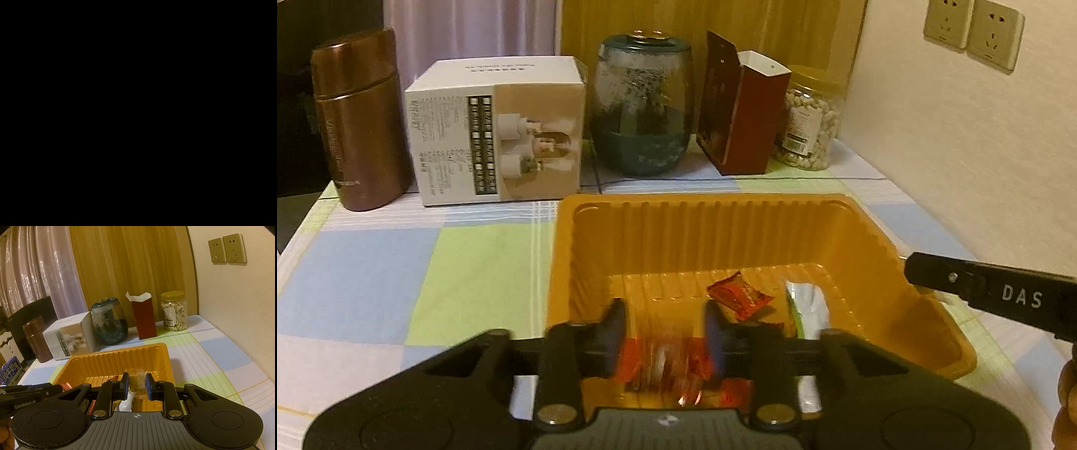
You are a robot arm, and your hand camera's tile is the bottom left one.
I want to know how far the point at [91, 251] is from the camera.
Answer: ~402 millimetres
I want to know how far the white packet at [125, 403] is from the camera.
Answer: ~225 millimetres
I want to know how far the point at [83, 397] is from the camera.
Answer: ~71 millimetres
